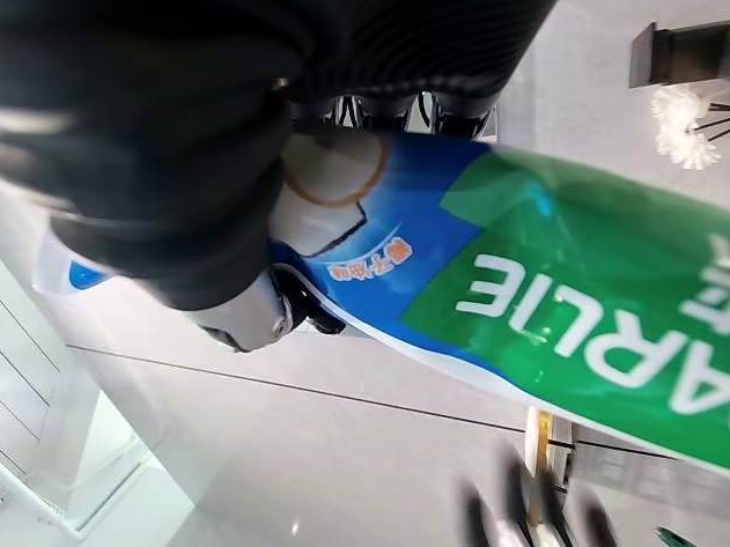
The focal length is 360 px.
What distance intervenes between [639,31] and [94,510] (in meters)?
2.179

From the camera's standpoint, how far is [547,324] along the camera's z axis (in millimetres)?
90

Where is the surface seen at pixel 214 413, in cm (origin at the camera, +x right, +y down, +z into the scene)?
(-50.2, 46.8, 118.1)

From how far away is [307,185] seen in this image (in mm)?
100

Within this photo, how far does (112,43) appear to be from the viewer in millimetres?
49

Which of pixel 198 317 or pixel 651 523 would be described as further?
pixel 651 523

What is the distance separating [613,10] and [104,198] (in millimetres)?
505

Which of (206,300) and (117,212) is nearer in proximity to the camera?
(117,212)

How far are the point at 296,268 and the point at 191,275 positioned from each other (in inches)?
1.20

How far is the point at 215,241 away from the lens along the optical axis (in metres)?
0.081

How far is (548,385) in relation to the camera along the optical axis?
0.093 meters

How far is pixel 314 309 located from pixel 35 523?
6.655 ft

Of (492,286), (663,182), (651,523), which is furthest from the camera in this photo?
(651,523)

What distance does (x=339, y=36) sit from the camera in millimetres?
70

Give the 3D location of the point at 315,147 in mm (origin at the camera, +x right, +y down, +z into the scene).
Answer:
(-14, -34, 101)

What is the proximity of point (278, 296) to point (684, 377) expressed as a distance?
0.104 m

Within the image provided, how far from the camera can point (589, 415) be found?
0.317 feet

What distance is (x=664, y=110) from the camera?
39.8 centimetres

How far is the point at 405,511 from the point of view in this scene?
3.199 ft

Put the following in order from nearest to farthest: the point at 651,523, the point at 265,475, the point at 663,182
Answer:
the point at 663,182 → the point at 651,523 → the point at 265,475

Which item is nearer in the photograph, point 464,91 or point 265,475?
point 464,91

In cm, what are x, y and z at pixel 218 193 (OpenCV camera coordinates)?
(-3.0, -1.6, 7.4)

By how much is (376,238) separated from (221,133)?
46 millimetres
